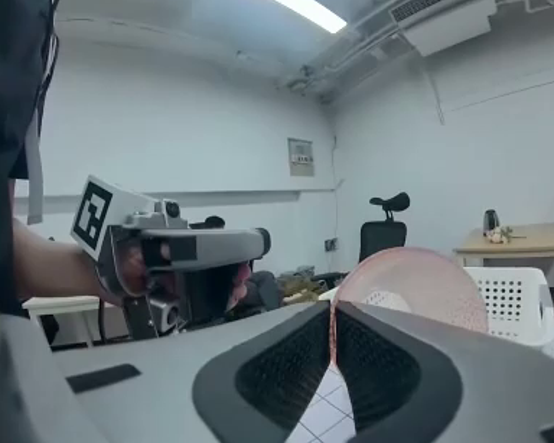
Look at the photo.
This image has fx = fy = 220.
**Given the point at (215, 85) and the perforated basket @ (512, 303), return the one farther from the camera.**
the point at (215, 85)

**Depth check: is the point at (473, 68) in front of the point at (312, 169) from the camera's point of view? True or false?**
true

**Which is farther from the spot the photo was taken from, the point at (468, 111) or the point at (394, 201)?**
the point at (468, 111)

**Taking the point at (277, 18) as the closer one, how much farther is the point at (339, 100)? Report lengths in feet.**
4.3 ft

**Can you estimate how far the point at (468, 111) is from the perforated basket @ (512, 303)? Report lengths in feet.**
7.9 ft

